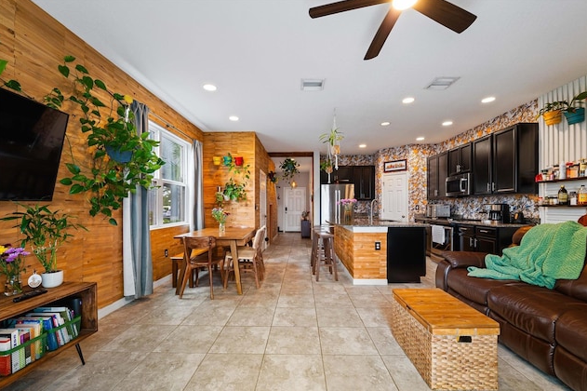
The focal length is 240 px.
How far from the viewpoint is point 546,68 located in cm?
274

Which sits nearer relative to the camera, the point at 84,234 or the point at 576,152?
the point at 84,234

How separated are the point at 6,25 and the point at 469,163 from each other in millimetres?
6156

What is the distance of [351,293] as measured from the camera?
10.7 ft

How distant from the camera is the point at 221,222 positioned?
12.4 feet

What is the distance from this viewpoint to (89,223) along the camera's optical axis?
2447 millimetres

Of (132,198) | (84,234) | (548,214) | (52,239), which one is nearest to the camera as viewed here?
(52,239)

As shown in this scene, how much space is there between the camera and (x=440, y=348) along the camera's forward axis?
60.0 inches

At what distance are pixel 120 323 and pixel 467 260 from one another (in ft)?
12.1

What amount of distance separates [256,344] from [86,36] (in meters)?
3.21

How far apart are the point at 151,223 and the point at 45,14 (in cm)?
246

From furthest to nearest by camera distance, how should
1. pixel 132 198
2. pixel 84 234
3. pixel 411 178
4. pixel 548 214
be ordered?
pixel 411 178
pixel 548 214
pixel 132 198
pixel 84 234

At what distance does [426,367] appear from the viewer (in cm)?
160

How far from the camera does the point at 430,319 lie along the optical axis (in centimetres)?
157

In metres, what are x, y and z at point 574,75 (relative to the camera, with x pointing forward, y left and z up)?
(2.90, -3.38, 1.44)

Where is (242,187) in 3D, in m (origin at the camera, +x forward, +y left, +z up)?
(5.06, 1.06, 0.16)

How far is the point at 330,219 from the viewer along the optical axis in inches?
281

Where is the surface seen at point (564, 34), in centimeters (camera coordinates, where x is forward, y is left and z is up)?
(218, -245, 145)

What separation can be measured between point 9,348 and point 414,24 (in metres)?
3.59

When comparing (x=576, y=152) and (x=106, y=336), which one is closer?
(x=106, y=336)

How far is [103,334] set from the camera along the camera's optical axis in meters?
2.24

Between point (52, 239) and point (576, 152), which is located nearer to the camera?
point (52, 239)

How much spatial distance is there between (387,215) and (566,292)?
499 cm
